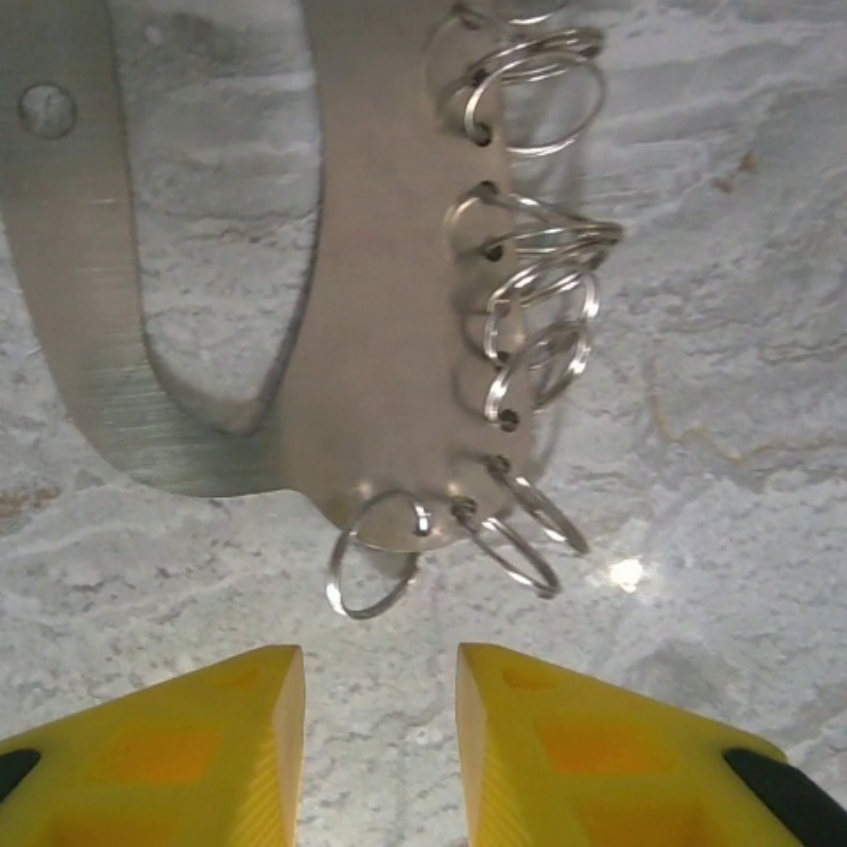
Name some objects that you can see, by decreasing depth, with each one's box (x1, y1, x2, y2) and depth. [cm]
silver metal ring: [452, 498, 563, 600]; 13.2 cm
silver metal ring: [487, 455, 589, 554]; 13.0 cm
silver metal ring: [482, 321, 591, 424]; 12.9 cm
silver metal ring: [478, 189, 625, 268]; 12.8 cm
silver metal ring: [468, 28, 605, 85]; 12.8 cm
silver metal ring: [482, 261, 602, 367]; 12.8 cm
silver metal ring: [462, 51, 607, 159]; 12.5 cm
silver metal ring: [326, 489, 434, 619]; 12.4 cm

